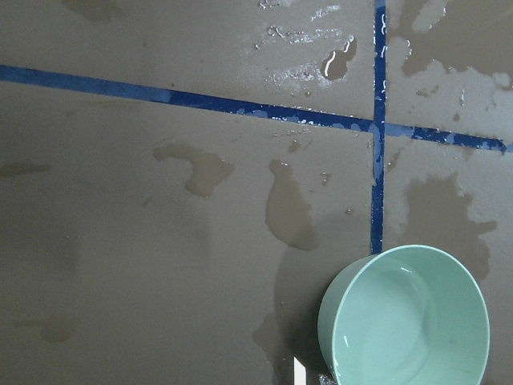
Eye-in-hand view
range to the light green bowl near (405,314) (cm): 28
